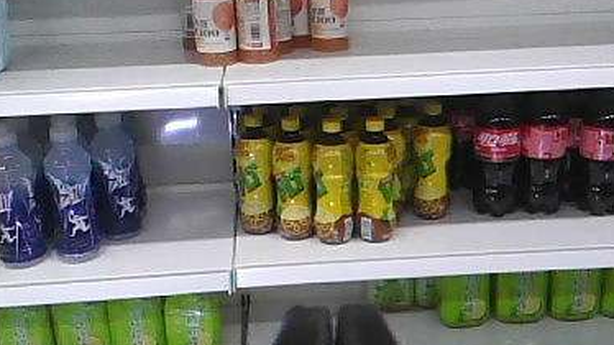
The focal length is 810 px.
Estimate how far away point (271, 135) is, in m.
1.33
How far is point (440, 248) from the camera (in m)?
1.31
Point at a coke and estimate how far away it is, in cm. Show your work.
Position in the image: (496, 133)
Endpoints: (475, 156), (519, 156)
Span in the image = 519 - 475 = 44 px
Real span ≈ 7.5 cm
Depth = focal length × real span / span in the image = 810 × 7.5 / 44 = 138.1 cm
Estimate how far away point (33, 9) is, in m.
1.44
